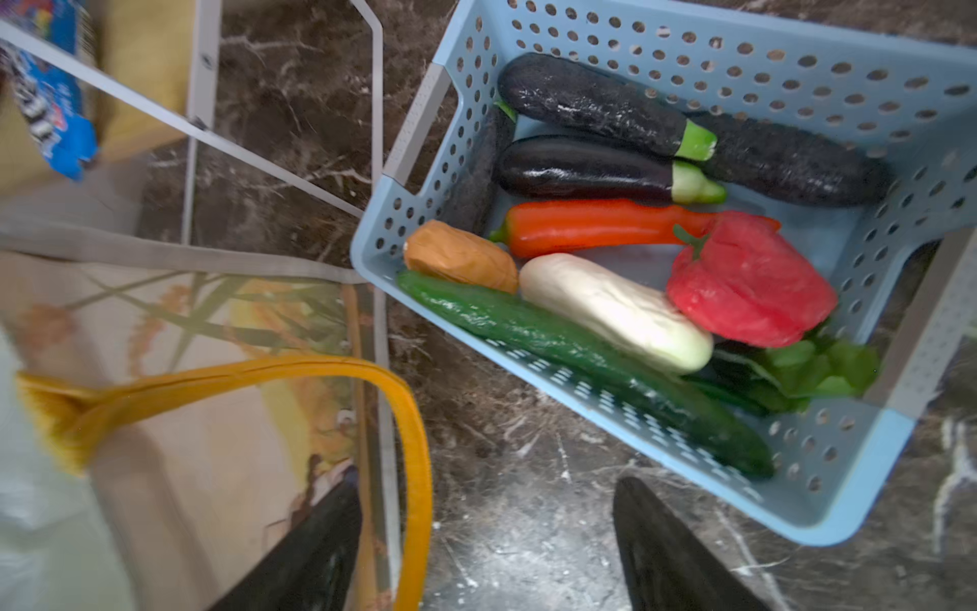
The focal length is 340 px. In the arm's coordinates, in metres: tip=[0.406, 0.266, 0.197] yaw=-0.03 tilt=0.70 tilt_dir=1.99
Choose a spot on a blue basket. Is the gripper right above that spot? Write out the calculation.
Blue basket: at (880, 92)
Going straight down, the gripper lands at: (566, 409)
Gap right in the image ≈ 0.167 m
Gap up in the image ≈ 0.158 m
Image right, in the arm's axes = (cos(yaw), sin(yaw)) = (cos(-0.03), sin(-0.03)) = (1.000, -0.030)
Image up, in the arm's axes = (-sin(yaw), cos(yaw)) = (0.030, 1.000)
Move = gap right × image right + gap up × image up = 0.167 × (1.000, -0.030) + 0.158 × (0.030, 1.000) = (0.172, 0.153) m
Target = tip + move = (0.406, 0.266) + (0.172, 0.153) = (0.578, 0.419) m
Distance to move = √(0.172² + 0.153²) = 0.230 m
Lined up (within 0.02 m)? 0.230 ≥ 0.02, so no
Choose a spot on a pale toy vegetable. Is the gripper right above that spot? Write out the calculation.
Pale toy vegetable: at (449, 253)
Going straight down, the gripper lands at: (566, 409)
Gap right in the image ≈ -0.058 m
Gap up in the image ≈ 0.098 m
Image right, in the arm's axes = (cos(yaw), sin(yaw)) = (cos(-0.03), sin(-0.03)) = (1.000, -0.030)
Image up, in the arm's axes = (-sin(yaw), cos(yaw)) = (0.030, 1.000)
Move = gap right × image right + gap up × image up = -0.058 × (1.000, -0.030) + 0.098 × (0.030, 1.000) = (-0.055, 0.100) m
Target = tip + move = (0.406, 0.266) + (-0.055, 0.100) = (0.351, 0.366) m
Distance to move = √((-0.055)² + 0.100²) = 0.114 m
Lined up (within 0.02 m)? 0.114 ≥ 0.02, so no
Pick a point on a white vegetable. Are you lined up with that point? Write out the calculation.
White vegetable: at (629, 312)
Going straight down, the gripper lands at: (566, 409)
Gap right in the image ≈ 0.046 m
Gap up in the image ≈ 0.062 m
Image right, in the arm's axes = (cos(yaw), sin(yaw)) = (cos(-0.03), sin(-0.03)) = (1.000, -0.030)
Image up, in the arm's axes = (-sin(yaw), cos(yaw)) = (0.030, 1.000)
Move = gap right × image right + gap up × image up = 0.046 × (1.000, -0.030) + 0.062 × (0.030, 1.000) = (0.048, 0.061) m
Target = tip + move = (0.406, 0.266) + (0.048, 0.061) = (0.454, 0.327) m
Distance to move = √(0.048² + 0.061²) = 0.078 m
Lined up (within 0.02 m)? 0.078 ≥ 0.02, so no
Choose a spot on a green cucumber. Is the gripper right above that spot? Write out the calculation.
Green cucumber: at (493, 314)
Going straight down, the gripper lands at: (566, 409)
Gap right in the image ≈ -0.030 m
Gap up in the image ≈ 0.060 m
Image right, in the arm's axes = (cos(yaw), sin(yaw)) = (cos(-0.03), sin(-0.03)) = (1.000, -0.030)
Image up, in the arm's axes = (-sin(yaw), cos(yaw)) = (0.030, 1.000)
Move = gap right × image right + gap up × image up = -0.030 × (1.000, -0.030) + 0.060 × (0.030, 1.000) = (-0.028, 0.061) m
Target = tip + move = (0.406, 0.266) + (-0.028, 0.061) = (0.378, 0.327) m
Distance to move = √((-0.028)² + 0.061²) = 0.067 m
Lined up (within 0.02 m)? 0.067 ≥ 0.02, so no
